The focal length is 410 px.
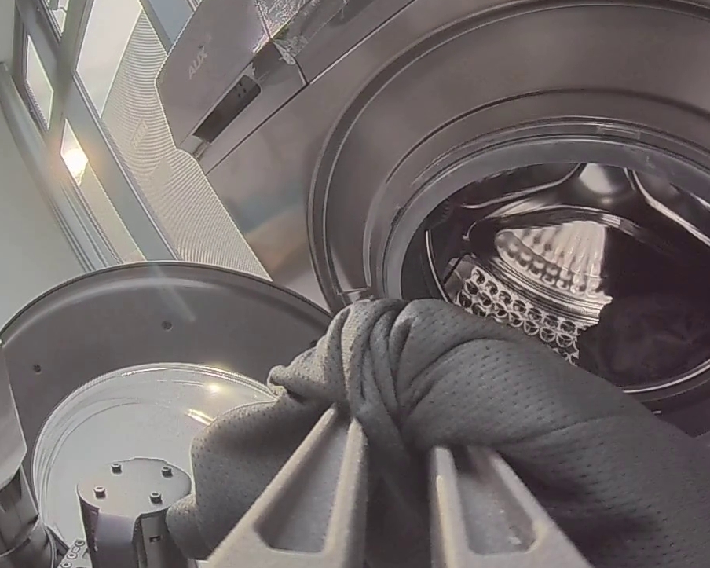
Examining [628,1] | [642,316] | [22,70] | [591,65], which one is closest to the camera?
[628,1]

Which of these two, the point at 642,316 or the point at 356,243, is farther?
the point at 642,316

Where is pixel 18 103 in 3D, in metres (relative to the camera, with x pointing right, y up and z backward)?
(-3.217, 1.477, -2.959)

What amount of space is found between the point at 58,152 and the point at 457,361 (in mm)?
4236

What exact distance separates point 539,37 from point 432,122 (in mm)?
87

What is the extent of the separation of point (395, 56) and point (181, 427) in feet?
1.091

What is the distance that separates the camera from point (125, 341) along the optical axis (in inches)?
13.34

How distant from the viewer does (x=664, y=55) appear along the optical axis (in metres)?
0.138

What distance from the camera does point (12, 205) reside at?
9.915 ft

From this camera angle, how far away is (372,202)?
1.022 ft

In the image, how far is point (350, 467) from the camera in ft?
0.244

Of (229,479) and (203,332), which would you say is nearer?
(229,479)

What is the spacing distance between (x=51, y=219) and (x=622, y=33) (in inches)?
166.40

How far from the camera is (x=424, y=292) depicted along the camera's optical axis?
39.9 cm

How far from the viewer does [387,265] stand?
0.339 m

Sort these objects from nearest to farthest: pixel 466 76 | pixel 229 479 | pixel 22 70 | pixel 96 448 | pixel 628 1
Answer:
pixel 229 479, pixel 628 1, pixel 466 76, pixel 96 448, pixel 22 70

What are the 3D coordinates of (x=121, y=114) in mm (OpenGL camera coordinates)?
(-1351, 892, -2010)

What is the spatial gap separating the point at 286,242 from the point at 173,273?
111 mm

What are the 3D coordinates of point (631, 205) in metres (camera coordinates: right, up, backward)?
(0.354, 0.086, -0.450)

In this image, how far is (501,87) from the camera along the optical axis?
7.83 inches

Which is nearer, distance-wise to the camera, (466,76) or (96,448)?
(466,76)

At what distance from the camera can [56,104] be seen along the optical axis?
251.0 cm

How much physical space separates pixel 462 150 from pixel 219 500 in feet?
0.714
